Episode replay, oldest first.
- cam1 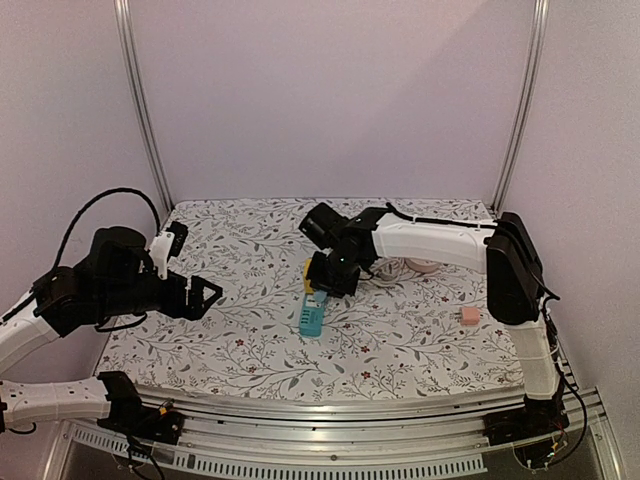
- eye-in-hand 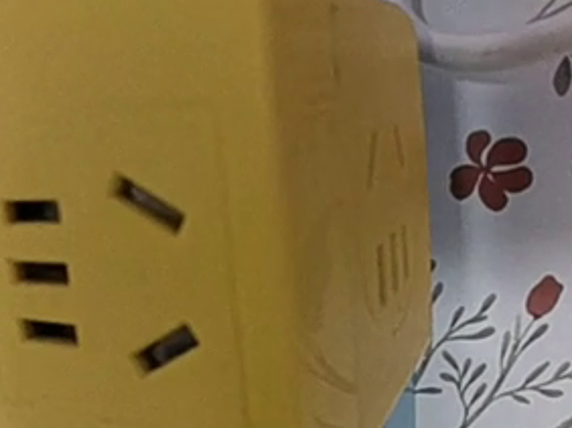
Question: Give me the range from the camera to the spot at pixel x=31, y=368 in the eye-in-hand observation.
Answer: That's 69 millimetres.

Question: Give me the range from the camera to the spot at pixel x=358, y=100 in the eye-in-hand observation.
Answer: Approximately 76 millimetres.

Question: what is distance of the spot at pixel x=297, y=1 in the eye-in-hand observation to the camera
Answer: I'd say 60 millimetres.

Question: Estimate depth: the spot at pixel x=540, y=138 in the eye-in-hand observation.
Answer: Maybe 133 millimetres.

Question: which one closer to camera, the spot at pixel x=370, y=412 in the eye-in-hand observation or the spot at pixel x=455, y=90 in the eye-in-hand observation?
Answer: I'd say the spot at pixel x=370, y=412 in the eye-in-hand observation.

